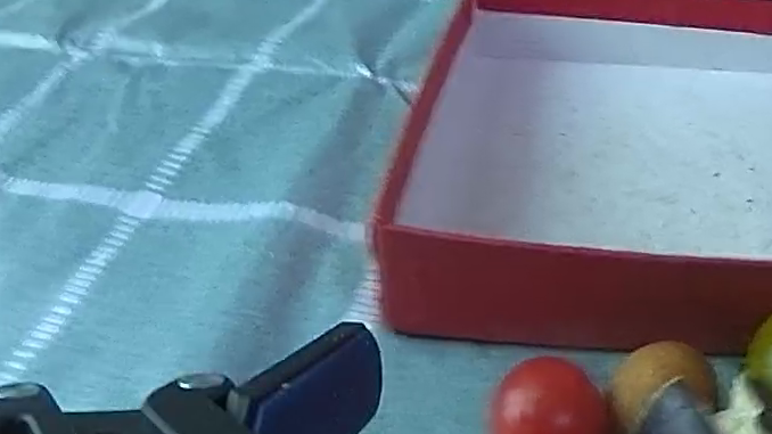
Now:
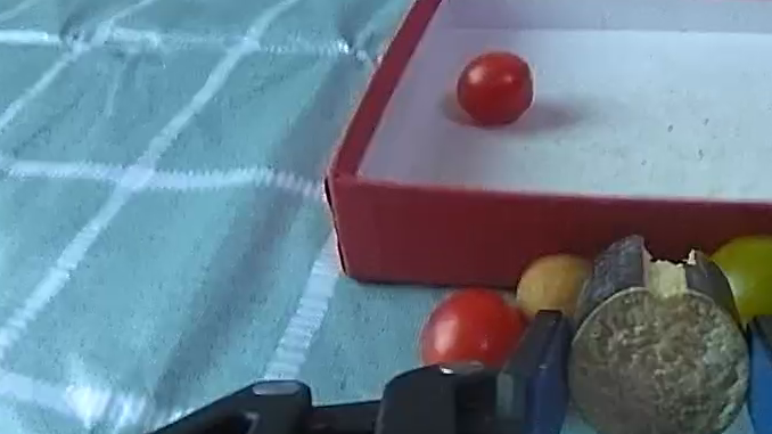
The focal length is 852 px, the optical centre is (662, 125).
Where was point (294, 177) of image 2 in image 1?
[317, 213]
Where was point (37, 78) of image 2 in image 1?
[32, 86]
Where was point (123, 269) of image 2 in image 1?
[133, 309]
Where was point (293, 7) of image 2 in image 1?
[306, 24]
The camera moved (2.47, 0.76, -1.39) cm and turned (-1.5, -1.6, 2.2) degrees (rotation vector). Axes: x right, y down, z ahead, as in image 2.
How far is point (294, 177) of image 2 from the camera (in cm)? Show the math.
Match in image 1: (317, 213)
Lens distortion: too large to triangulate
Depth by eye: about 27.0 cm
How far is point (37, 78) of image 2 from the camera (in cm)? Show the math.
Match in image 1: (32, 86)
Lens distortion: too large to triangulate
Depth by eye: about 31.7 cm
